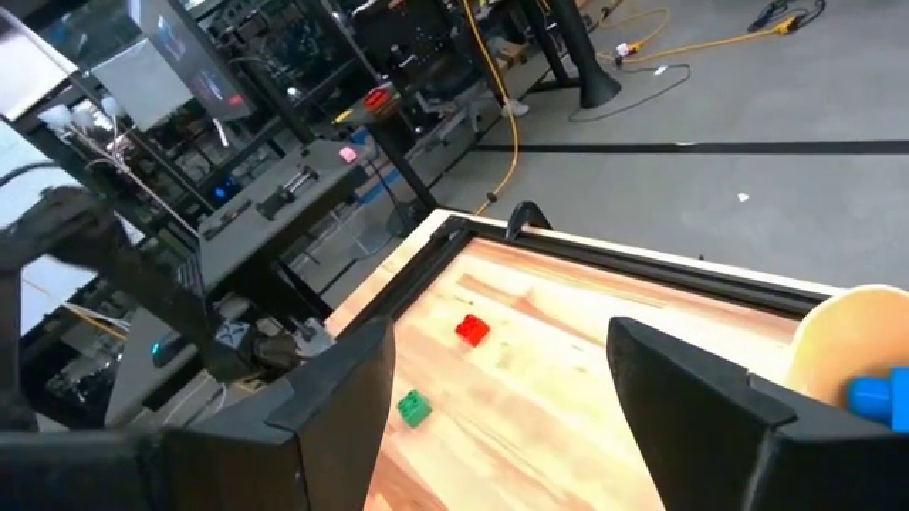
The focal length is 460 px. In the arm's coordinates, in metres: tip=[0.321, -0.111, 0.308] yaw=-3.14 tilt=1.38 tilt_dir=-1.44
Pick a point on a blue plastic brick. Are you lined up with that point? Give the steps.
Blue plastic brick: at (879, 393)
Spot straight below the gripper: below the image
Offset right in the image ~ 0.127 m
Offset up in the image ~ 0.104 m
Image right, in the arm's axes = (cos(yaw), sin(yaw)) = (cos(-3.14), sin(-3.14)) = (-1.000, -0.002)
Image up, in the arm's axes = (-sin(yaw), cos(yaw)) = (0.002, -1.000)
Move = offset right * image right + offset up * image up = 0.127 * (-1.000, -0.002) + 0.104 * (0.002, -1.000) = (-0.127, -0.104) m
Goal = tip + move = (0.321, -0.111) + (-0.127, -0.104) = (0.194, -0.215) m
Length of the move = sqrt((-0.127)**2 + (-0.104)**2) = 0.164 m
Lined up (within 0.02 m)? 0.164 >= 0.02, so no
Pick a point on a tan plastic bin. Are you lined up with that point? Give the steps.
Tan plastic bin: at (852, 334)
Spot straight below the gripper: below the image
Offset right in the image ~ 0.130 m
Offset up in the image ~ 0.126 m
Image right, in the arm's axes = (cos(yaw), sin(yaw)) = (cos(-3.14), sin(-3.14)) = (-1.000, -0.002)
Image up, in the arm's axes = (-sin(yaw), cos(yaw)) = (0.002, -1.000)
Move = offset right * image right + offset up * image up = 0.130 * (-1.000, -0.002) + 0.126 * (0.002, -1.000) = (-0.130, -0.126) m
Goal = tip + move = (0.321, -0.111) + (-0.130, -0.126) = (0.191, -0.237) m
Length of the move = sqrt((-0.130)**2 + (-0.126)**2) = 0.181 m
Lined up (within 0.02 m)? 0.181 >= 0.02, so no
